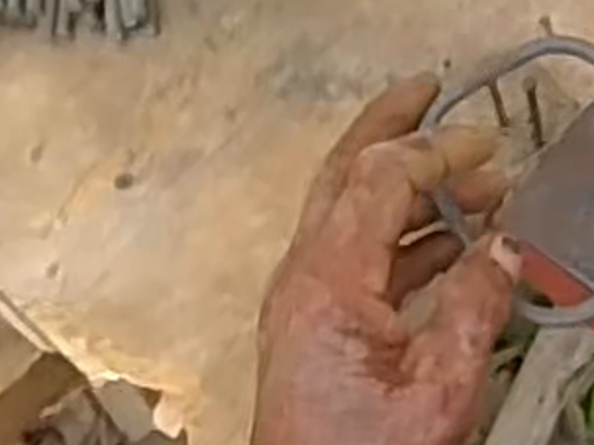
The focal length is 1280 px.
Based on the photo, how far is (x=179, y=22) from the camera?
594 mm

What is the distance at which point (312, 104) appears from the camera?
562mm

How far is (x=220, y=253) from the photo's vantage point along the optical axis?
54.0 cm

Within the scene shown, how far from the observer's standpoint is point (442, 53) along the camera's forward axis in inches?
21.98

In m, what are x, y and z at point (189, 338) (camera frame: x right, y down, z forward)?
(-0.042, 0.046, 0.527)

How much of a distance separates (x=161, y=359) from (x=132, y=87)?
5.11 inches

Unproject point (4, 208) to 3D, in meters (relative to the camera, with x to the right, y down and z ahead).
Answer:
(-0.122, -0.007, 0.572)

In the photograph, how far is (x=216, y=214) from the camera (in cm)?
54.8

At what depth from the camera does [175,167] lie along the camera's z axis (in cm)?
56.3

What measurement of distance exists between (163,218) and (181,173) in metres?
0.021

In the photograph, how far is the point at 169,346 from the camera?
0.527 m

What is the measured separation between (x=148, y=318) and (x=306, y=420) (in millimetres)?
156

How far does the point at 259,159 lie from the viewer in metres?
0.556

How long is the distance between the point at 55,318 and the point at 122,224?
47 mm

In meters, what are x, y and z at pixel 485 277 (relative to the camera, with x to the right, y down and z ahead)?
(0.060, 0.018, 0.410)

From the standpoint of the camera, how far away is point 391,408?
0.387 m
